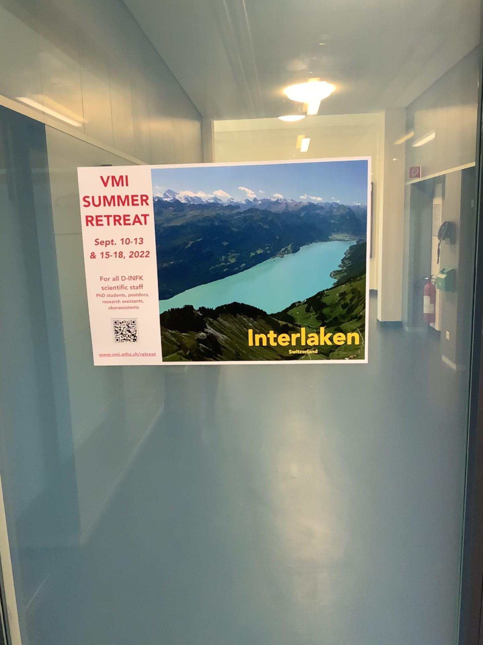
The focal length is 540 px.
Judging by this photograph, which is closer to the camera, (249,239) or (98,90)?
(249,239)

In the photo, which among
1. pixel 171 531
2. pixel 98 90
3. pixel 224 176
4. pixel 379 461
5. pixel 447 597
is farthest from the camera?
pixel 379 461

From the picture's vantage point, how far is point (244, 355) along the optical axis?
2.66ft

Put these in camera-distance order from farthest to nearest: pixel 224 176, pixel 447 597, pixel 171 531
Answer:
pixel 171 531, pixel 447 597, pixel 224 176

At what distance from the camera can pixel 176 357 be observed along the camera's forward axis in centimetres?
82

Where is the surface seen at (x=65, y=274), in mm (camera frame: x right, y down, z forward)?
(-831, -193, 2547)

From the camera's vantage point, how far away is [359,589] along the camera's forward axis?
2.39 meters

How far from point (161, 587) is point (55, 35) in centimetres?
262

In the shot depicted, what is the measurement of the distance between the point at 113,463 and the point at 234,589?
1.19 metres

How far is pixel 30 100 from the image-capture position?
231 cm

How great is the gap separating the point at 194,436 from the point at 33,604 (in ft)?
6.35

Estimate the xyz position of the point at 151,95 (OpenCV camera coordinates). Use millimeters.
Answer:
(-763, -1869, 4570)

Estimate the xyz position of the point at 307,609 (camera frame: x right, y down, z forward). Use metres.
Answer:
(0.28, 1.25, 2.27)

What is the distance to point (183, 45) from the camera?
4.57 m

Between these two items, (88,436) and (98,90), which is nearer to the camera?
(88,436)

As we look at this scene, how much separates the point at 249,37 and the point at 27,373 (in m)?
3.36

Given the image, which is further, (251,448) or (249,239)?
(251,448)

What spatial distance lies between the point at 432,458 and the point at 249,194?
329 cm

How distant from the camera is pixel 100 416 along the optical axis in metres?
3.06

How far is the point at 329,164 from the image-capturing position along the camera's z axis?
0.76 meters

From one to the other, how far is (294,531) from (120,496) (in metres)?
1.09

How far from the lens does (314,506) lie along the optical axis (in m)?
3.10

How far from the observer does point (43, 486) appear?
2734mm
